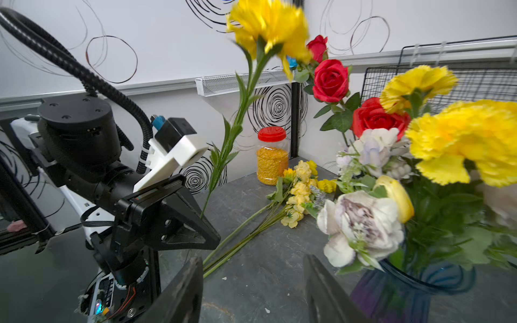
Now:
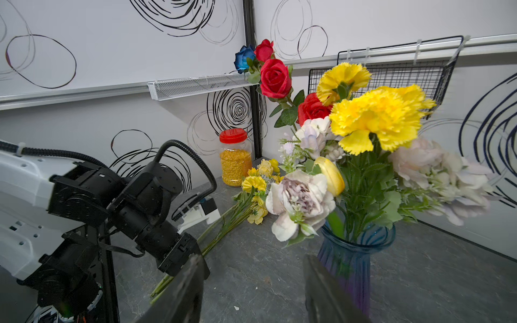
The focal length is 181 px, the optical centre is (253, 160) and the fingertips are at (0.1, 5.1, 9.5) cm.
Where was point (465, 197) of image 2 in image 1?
out of view
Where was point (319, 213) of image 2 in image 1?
[386, 246]
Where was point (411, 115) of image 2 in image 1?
out of view
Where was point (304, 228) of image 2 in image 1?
[365, 258]
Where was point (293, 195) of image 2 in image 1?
[355, 221]
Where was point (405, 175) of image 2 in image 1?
[502, 212]
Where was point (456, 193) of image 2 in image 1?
out of view
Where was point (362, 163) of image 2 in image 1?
[441, 190]
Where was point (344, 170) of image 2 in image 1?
[411, 192]
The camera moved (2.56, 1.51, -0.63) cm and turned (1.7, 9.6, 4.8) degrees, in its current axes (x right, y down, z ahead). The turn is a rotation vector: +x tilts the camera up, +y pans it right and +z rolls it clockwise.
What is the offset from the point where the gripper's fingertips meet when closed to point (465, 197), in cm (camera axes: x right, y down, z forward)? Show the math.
In image 1: out of view, so can't triangulate
Estimated depth ≈ 19.5 cm
Right of the camera ≈ 23.0 cm
Down from the camera ≈ 3.7 cm
From the fingertips = (right, down, depth) - fingertips = (23.0, 3.7, 19.5) - (0.1, 5.1, 9.5) = (22.9, -1.4, 10.0) cm
Between the fingers? no
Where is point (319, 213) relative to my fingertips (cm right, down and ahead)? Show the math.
In image 1: (386, 246)
Lens distortion: small
Corrected for the turn = (386, 246) rotated by (-1.7, -9.6, -4.8) degrees = (351, 234)
Shift in x = 351 - 319 = 32 px
Pixels from centre = 351 - 253 = 98 px
Depth = (focal length · move right - pixels from centre · move ahead) / shift = (181 · 2.56 - 98 · (-0.63)) / 32 = (463.36 - (-61.74)) / 32 = 525.1 / 32 = 16.4 cm
Right of the camera ≈ 6.0 cm
Down from the camera ≈ 4.5 cm
From the fingertips = (right, down, depth) - fingertips = (6.0, 4.5, 16.4) - (0.1, 5.1, 9.5) = (5.9, -0.6, 6.9) cm
Between the fingers? no
